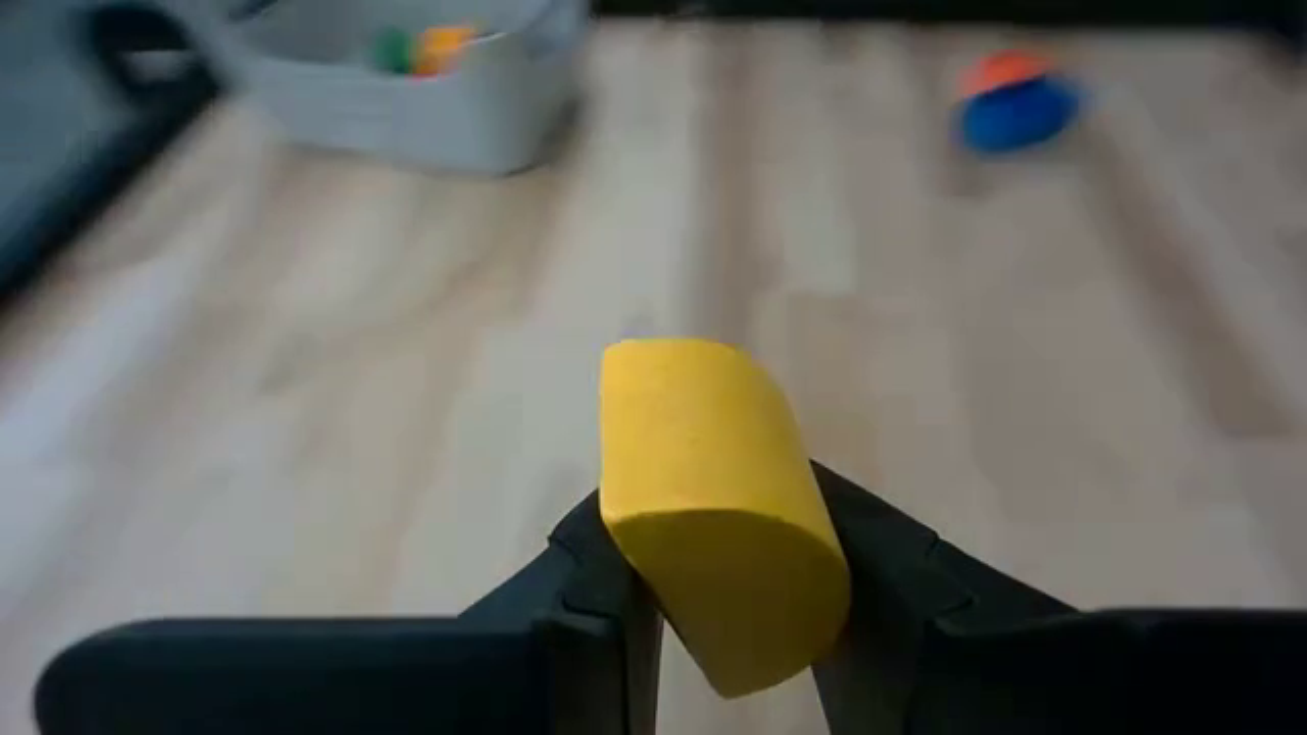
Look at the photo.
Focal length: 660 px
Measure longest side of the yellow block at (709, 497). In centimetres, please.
About 4.9 cm.
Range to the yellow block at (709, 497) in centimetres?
About 7.1 cm.
